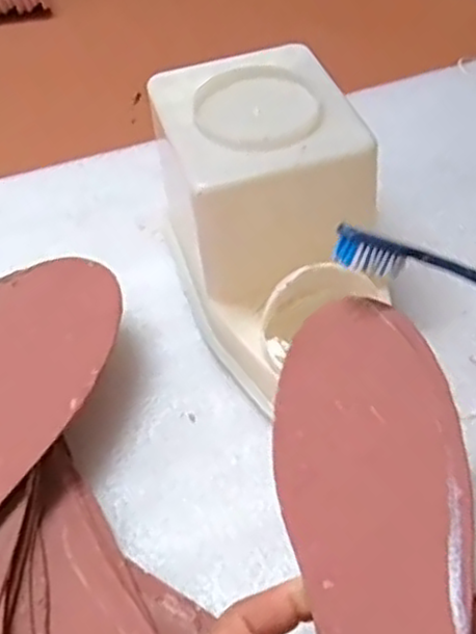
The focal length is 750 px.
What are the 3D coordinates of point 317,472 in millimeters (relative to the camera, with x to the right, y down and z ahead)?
(31, 60, 296)

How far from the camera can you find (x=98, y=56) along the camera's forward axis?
659mm

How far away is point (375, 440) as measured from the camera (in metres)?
0.294

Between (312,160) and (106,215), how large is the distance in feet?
0.638

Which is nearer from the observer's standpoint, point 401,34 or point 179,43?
point 179,43

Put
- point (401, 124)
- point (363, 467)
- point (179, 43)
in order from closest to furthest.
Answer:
point (363, 467) < point (401, 124) < point (179, 43)

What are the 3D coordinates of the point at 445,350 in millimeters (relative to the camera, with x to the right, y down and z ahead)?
(117, 19, 423)

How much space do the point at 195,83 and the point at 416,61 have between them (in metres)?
0.442

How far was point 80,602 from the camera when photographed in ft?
1.098

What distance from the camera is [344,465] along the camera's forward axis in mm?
295

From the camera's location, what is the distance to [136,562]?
0.353m

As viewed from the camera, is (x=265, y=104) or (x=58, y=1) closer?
(x=265, y=104)

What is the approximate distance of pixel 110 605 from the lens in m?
0.332

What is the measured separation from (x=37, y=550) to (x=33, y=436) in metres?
0.050

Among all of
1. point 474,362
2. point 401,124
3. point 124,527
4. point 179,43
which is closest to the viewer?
point 124,527

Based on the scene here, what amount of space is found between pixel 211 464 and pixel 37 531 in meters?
0.086

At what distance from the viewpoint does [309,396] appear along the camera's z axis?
30.9cm

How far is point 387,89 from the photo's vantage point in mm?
598

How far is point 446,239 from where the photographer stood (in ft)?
1.578

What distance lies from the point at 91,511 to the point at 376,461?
147 mm

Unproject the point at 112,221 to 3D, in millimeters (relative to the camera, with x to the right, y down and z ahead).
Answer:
(-85, -65, 513)

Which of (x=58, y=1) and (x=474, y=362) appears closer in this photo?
(x=474, y=362)
